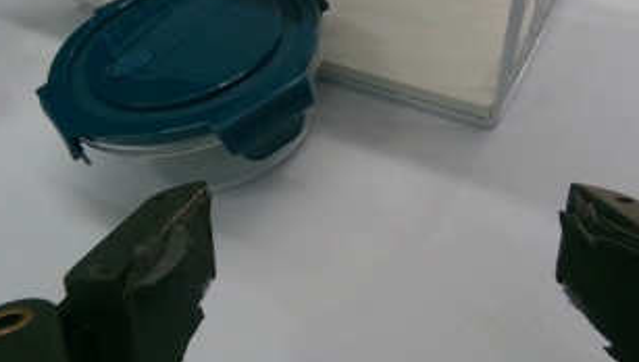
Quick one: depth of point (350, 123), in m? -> 0.281 m
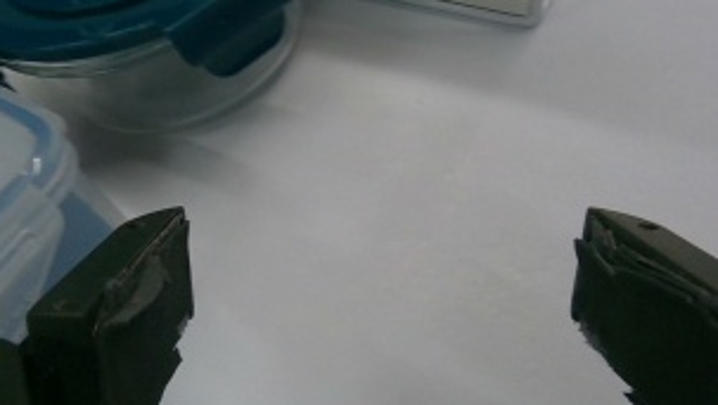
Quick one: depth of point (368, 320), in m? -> 0.175 m
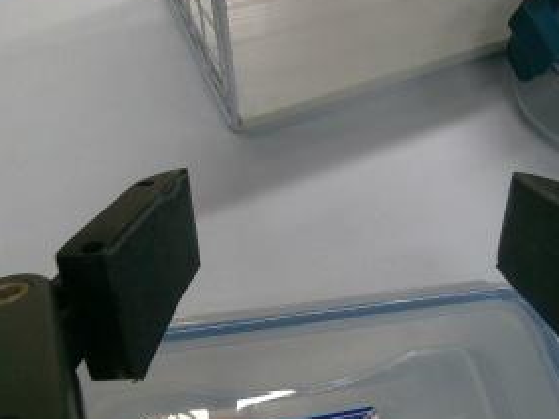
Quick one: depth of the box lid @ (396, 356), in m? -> 0.207 m
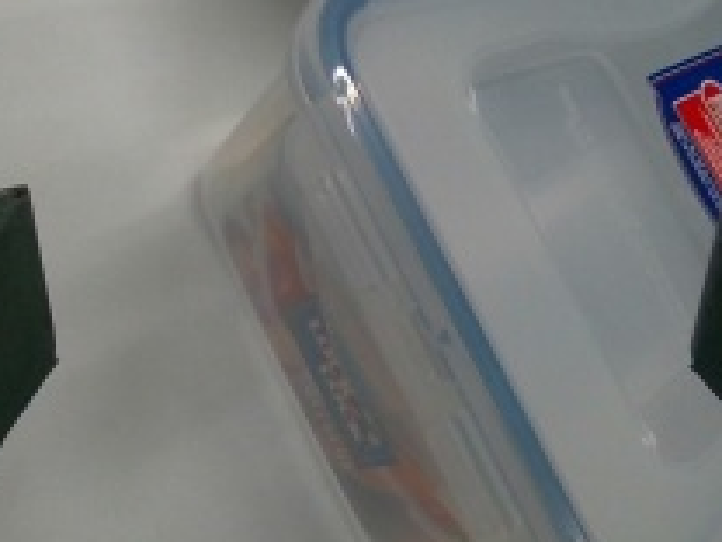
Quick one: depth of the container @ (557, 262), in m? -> 0.138 m
